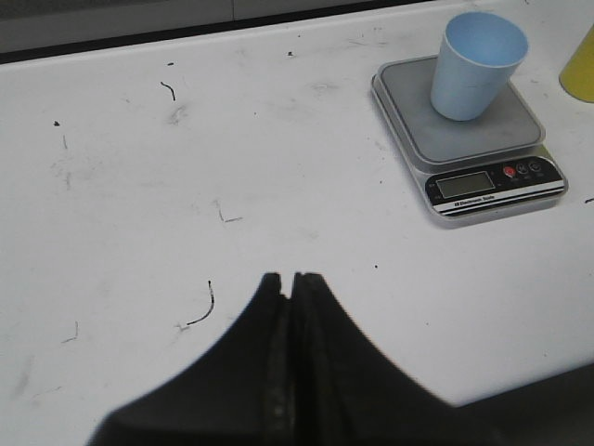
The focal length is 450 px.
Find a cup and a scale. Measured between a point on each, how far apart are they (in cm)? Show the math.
Cup: at (484, 48), depth ≈ 44.5 cm
Scale: at (481, 169), depth ≈ 45.6 cm
Gap in the image plane ≈ 11.6 cm
Depth gap = 45.6 - 44.5 = 1.1 cm
Distance = √(gap in the image plane² + depth gap²) = √(11.6² + 1.1²) = 11.7 cm
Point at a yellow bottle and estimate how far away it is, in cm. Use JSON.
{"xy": [576, 78], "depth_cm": 52.3}
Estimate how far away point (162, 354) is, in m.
0.370
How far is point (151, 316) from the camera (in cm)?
38.7
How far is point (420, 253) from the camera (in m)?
0.428
